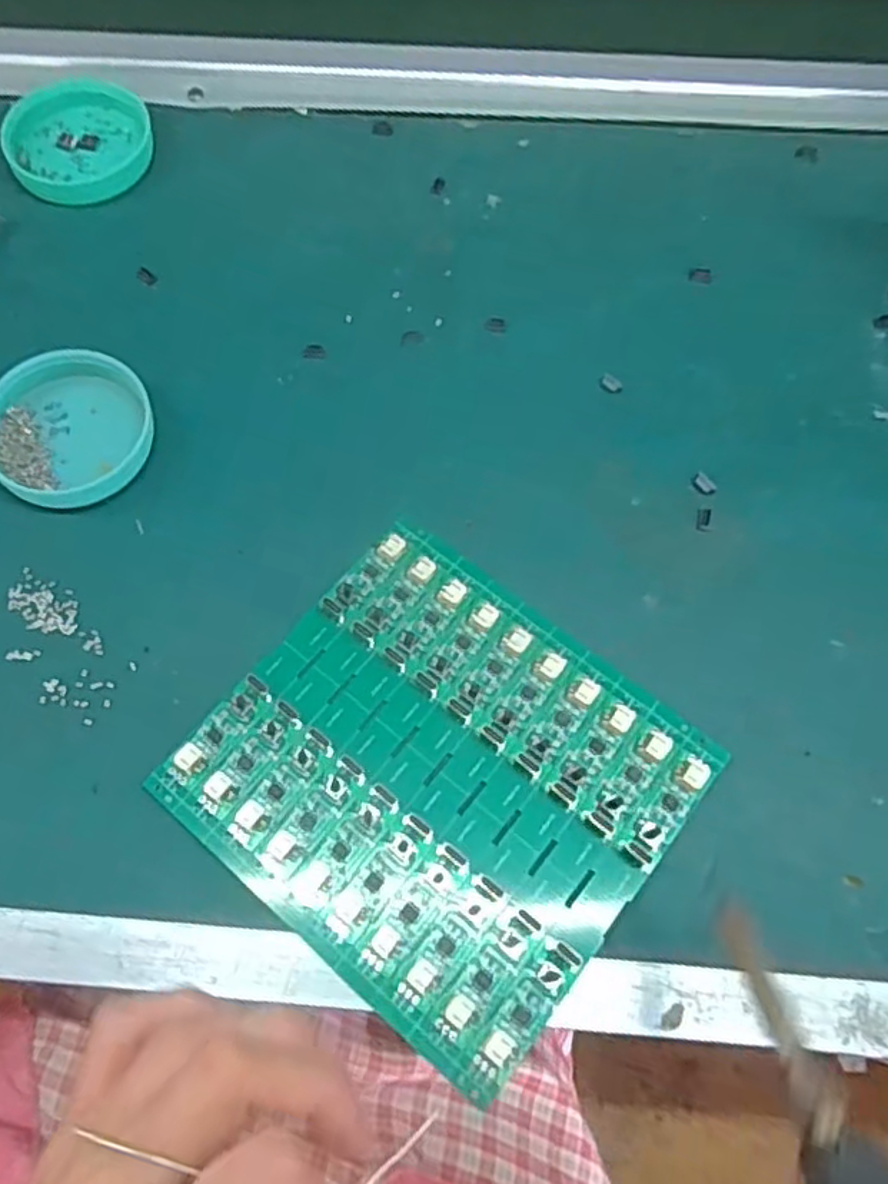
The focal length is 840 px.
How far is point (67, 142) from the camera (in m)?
0.389
